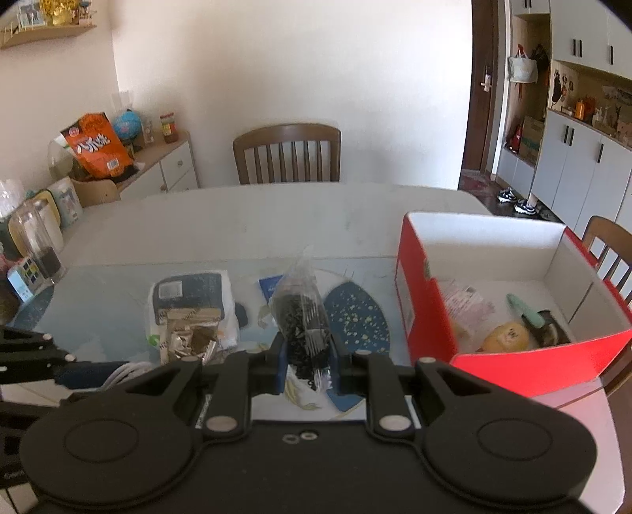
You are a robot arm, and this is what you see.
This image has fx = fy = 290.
Question: Is the wooden chair located at (286,154) further away from the camera than the sideboard located at (166,166)? Write 1 for yes and 0 for no.
Answer: 1

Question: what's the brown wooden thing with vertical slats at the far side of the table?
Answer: a wooden chair

Question: If I drew a straight line from the surface at (379,128) to the orange snack bag located at (96,144), how long would it be? A rough figure will do.
Answer: approx 109 centimeters

Question: I'd like to know which is nearer the camera: the red shoebox located at (427,312) or the orange snack bag located at (96,144).
Answer: Pretty sure it's the red shoebox.

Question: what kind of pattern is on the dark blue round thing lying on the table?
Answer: it's covered in small light-coloured specks.

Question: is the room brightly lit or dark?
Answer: the room is brightly lit, with the pale wall at the back looking very light.

Question: From where this photo was taken, how far away is the surface at (557,270)? A rough figure will do.
Answer: It's 34 centimeters away.

